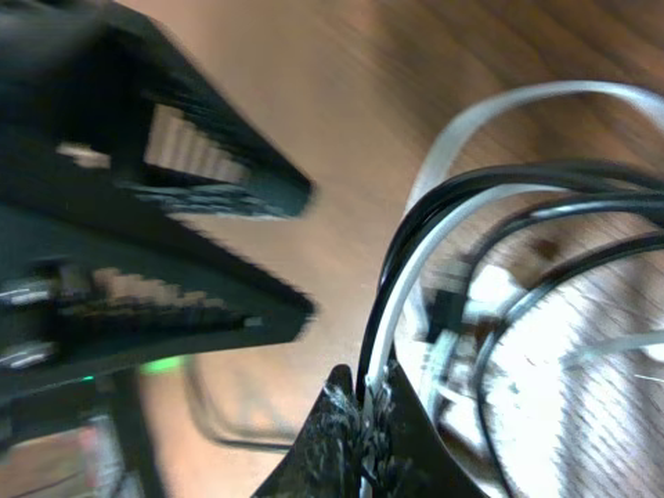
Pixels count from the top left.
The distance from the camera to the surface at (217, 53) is 32.2 cm.
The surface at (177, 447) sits 36.2 cm from the camera.
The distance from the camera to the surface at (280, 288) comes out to 11.3 cm.
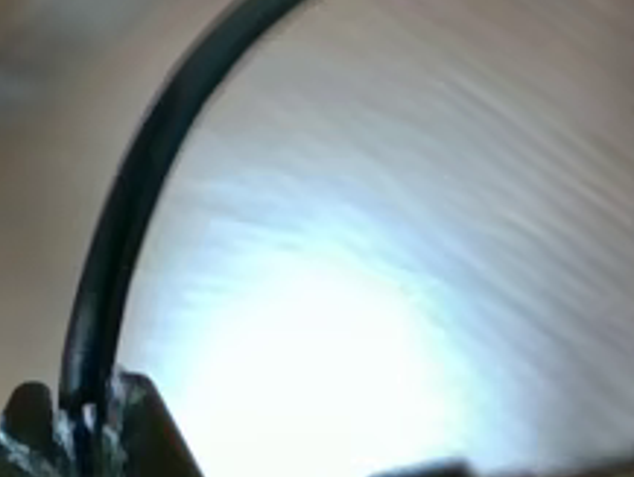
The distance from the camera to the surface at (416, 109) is 19.1 cm.
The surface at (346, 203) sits 19.8 cm from the camera.
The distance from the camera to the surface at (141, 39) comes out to 20.6 cm.
